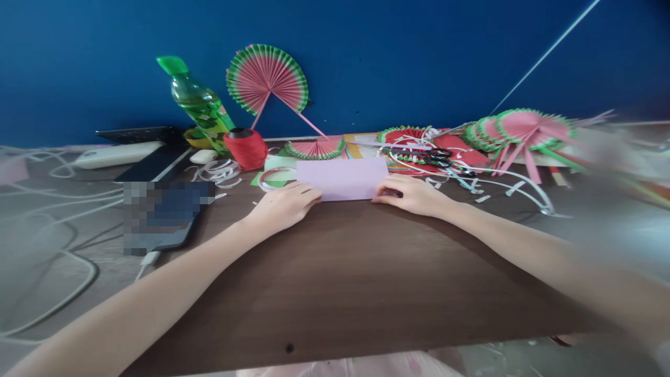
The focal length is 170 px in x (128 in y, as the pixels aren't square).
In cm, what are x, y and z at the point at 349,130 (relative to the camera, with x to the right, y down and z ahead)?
(9.0, -34.5, 73.0)

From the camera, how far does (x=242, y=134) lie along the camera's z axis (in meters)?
0.292

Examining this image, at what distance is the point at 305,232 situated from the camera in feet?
0.808

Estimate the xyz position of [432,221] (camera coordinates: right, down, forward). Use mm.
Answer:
(159, 64, 257)

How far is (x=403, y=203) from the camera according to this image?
25.7 cm

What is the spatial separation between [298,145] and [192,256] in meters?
0.328

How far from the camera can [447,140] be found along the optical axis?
391 millimetres

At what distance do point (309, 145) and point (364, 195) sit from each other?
20.7cm

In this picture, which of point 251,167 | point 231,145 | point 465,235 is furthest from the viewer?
point 251,167

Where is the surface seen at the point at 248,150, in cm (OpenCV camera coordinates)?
(-14.8, -9.6, 30.6)

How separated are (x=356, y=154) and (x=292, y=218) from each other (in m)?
0.248

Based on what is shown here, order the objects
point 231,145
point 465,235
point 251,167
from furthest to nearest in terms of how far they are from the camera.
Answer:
point 251,167, point 231,145, point 465,235

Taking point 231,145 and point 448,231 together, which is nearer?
point 448,231

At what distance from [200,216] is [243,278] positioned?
14.9 cm

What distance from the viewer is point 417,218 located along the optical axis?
260mm

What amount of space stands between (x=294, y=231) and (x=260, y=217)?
0.061 meters

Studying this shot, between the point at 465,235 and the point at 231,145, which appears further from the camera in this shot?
the point at 231,145

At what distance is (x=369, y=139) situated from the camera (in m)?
0.417

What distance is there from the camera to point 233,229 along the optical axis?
0.673ft

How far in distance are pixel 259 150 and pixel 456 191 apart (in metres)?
0.379

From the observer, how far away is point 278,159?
1.206ft

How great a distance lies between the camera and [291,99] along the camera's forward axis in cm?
33.7
